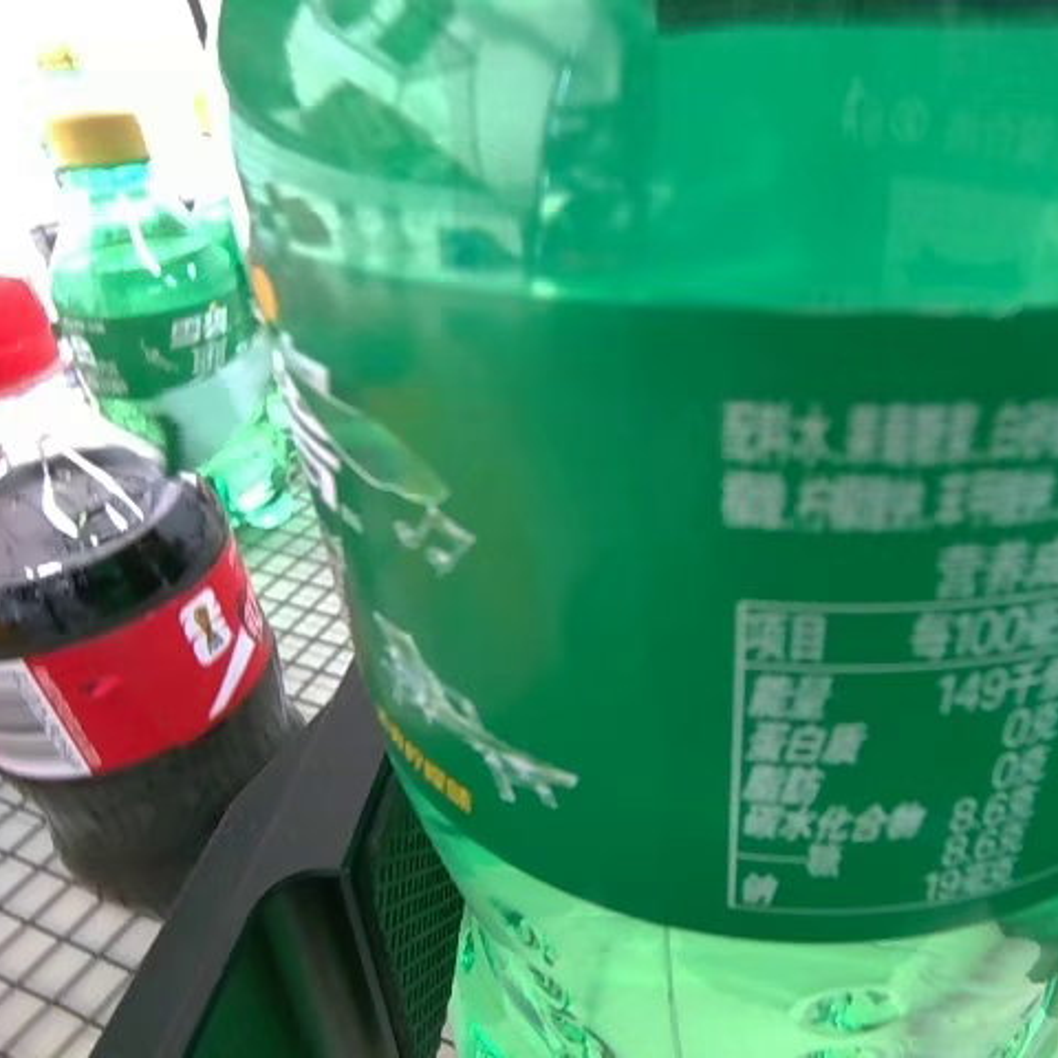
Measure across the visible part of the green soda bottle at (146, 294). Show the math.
Real size ≈ 15.3 cm
Opposite edges: (64, 119), (255, 524)
Apparent size = sqrt((255 - 64)^2 + (524 - 119)^2) = 448 px
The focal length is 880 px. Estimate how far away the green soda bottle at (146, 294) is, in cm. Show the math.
Distance = focal length * real size / apparent size = 880 * 15.3 / 448 = 30.1 cm
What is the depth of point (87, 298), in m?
0.293
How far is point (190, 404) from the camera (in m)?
0.317
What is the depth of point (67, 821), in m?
0.196
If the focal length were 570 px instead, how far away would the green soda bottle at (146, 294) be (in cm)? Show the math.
Distance = focal length * real size / apparent size = 570 * 15.3 / 448 = 19.5 cm
